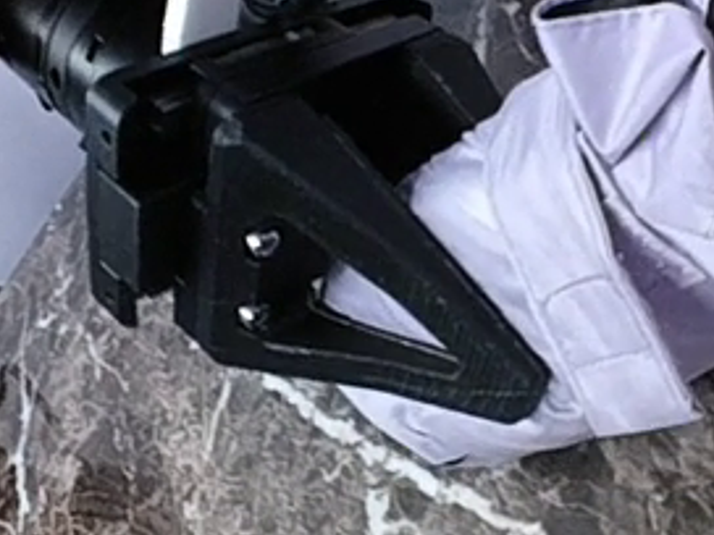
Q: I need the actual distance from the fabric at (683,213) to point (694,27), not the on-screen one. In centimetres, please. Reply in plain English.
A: The distance from the fabric at (683,213) to point (694,27) is 2.6 cm.
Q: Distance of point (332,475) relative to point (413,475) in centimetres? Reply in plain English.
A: Between point (413,475) and point (332,475), the distance is 3.5 cm.
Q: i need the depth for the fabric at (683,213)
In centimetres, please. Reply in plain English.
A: The fabric at (683,213) lies at roughly 12.2 cm from the camera.
